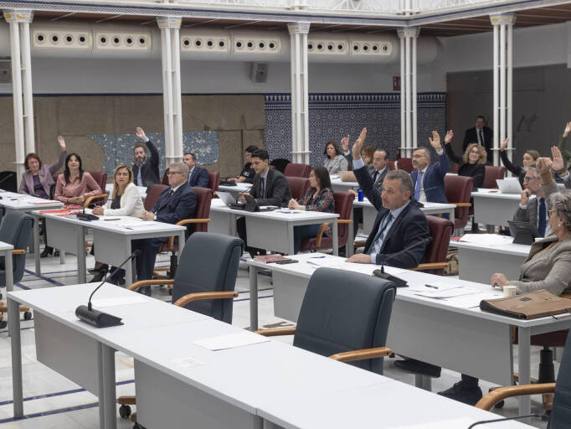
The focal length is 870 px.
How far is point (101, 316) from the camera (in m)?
4.027
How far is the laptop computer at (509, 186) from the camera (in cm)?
1032.8
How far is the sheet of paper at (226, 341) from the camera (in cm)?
371.9
